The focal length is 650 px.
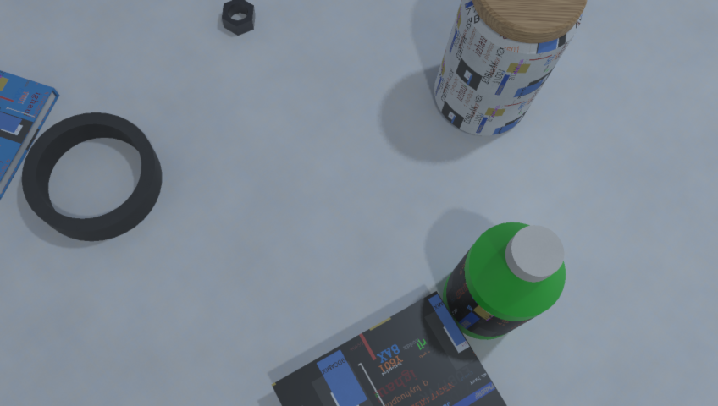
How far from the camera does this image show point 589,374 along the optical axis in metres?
0.478

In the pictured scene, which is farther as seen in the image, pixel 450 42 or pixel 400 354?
pixel 450 42

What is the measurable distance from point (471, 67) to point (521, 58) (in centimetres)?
4.2

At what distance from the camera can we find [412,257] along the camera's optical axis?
501mm

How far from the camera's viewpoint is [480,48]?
1.427 ft

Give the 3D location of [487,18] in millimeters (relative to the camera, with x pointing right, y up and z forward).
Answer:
(81, 117, 413)

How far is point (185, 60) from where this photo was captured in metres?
0.549

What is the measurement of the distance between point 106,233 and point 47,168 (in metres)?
0.075

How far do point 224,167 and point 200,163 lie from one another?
0.78 inches

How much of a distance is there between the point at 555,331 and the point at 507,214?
0.096 m

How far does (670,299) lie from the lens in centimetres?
50.1

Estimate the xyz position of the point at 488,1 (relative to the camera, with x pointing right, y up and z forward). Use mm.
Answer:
(81, 126, 409)

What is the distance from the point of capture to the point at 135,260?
19.20 inches

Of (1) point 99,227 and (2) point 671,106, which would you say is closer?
(1) point 99,227

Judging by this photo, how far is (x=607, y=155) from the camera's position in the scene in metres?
0.540

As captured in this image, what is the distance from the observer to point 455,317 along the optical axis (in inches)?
18.41

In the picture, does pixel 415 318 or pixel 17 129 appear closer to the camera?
pixel 415 318
